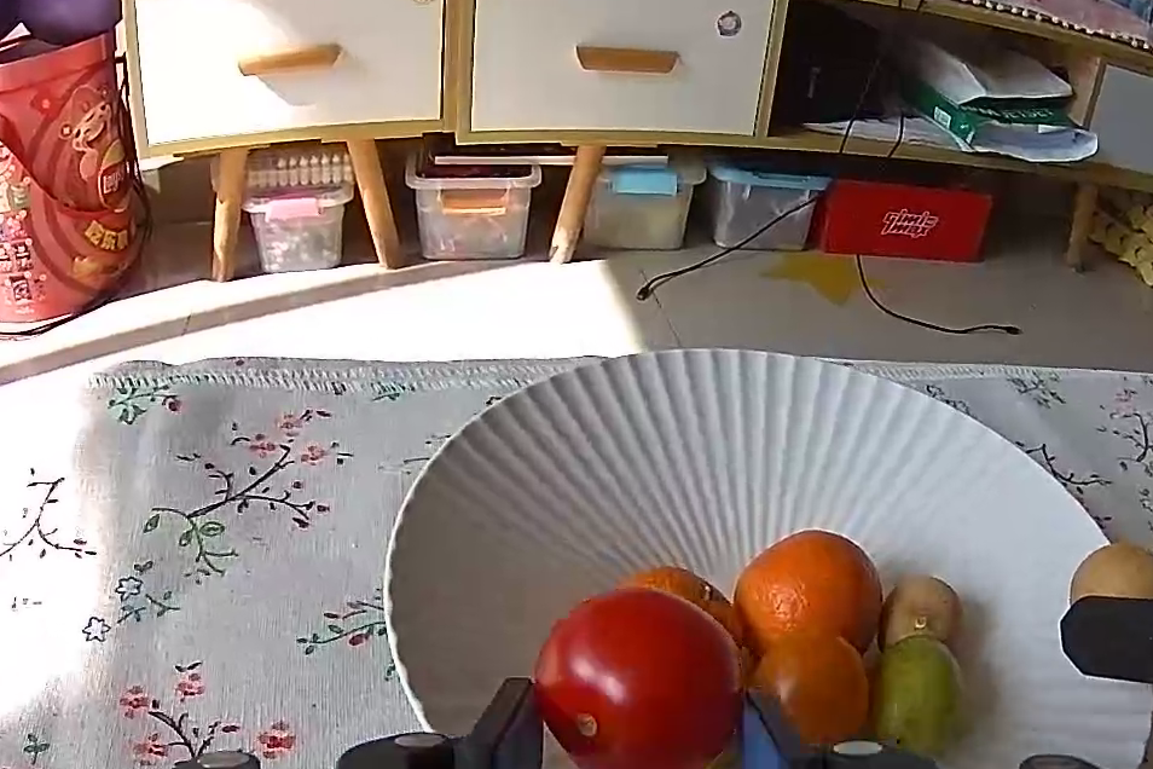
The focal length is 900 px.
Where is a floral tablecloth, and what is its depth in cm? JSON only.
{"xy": [59, 588], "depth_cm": 24.2}
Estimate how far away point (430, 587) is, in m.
0.221
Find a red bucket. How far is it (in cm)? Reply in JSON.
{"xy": [42, 189], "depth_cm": 86.3}
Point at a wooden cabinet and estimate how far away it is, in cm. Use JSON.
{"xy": [448, 45], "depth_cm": 91.2}
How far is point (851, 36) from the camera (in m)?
1.063
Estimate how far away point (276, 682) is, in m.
0.233
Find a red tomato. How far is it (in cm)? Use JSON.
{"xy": [638, 689], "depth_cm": 13.7}
